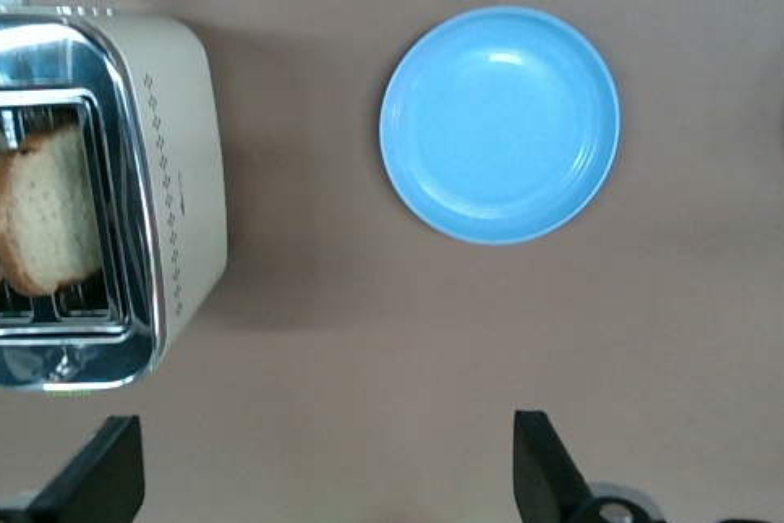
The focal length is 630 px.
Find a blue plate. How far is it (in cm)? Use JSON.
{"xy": [501, 120], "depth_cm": 53.6}
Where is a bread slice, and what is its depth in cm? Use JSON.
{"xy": [39, 204], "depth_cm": 37.3}
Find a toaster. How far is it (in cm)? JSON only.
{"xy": [123, 75], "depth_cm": 37.3}
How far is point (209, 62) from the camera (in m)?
0.540
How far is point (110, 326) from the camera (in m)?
0.412
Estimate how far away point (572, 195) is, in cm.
54.3
